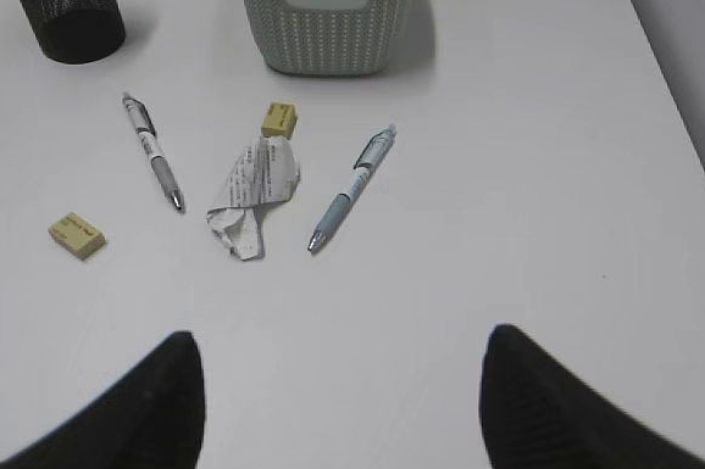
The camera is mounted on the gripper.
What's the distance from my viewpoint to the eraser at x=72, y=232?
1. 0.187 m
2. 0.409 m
2. 0.409 m
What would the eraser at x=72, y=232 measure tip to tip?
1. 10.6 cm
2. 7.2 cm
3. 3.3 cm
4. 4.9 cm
3. 3.3 cm
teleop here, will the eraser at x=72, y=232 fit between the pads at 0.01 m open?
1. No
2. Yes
1. No
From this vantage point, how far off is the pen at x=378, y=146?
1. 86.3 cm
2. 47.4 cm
2. 47.4 cm
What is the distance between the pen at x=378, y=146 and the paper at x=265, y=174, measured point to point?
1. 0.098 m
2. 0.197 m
1. 0.098 m
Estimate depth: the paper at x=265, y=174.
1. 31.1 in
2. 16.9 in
2. 16.9 in
